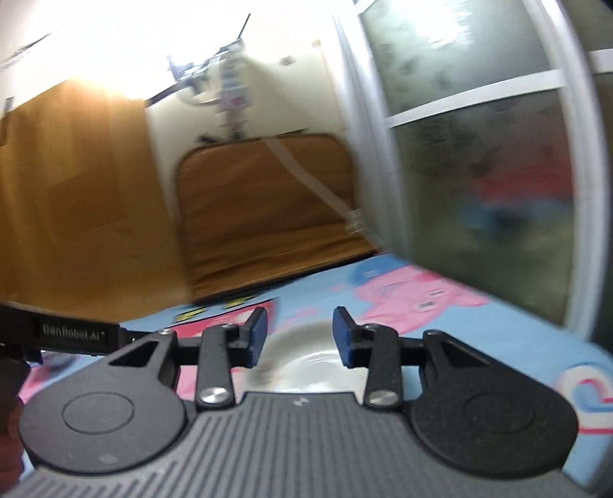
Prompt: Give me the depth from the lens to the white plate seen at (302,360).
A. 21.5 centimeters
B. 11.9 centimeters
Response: A. 21.5 centimeters

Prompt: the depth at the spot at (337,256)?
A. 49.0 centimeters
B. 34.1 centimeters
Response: A. 49.0 centimeters

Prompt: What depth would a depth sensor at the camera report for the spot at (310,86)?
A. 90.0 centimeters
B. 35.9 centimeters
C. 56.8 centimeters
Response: C. 56.8 centimeters

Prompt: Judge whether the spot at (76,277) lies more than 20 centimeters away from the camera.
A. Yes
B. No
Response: A. Yes

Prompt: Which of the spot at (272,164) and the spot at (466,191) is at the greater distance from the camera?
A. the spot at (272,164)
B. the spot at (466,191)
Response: A. the spot at (272,164)

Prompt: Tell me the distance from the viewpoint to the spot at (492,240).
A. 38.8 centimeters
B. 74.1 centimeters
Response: A. 38.8 centimeters

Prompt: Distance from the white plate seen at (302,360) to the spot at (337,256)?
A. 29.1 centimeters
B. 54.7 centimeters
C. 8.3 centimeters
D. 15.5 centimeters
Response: A. 29.1 centimeters

